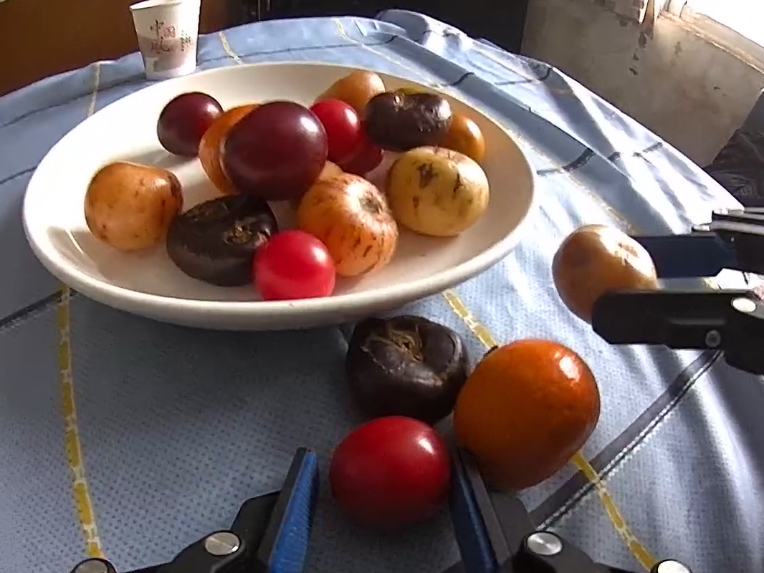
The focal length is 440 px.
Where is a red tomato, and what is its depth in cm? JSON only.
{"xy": [393, 464], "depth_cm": 10.6}
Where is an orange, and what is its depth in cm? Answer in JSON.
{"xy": [528, 406], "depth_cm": 11.0}
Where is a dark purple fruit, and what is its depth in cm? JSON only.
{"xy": [273, 154], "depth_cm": 14.0}
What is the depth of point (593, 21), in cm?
105.8
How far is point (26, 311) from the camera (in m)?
0.150
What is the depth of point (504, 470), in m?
0.115
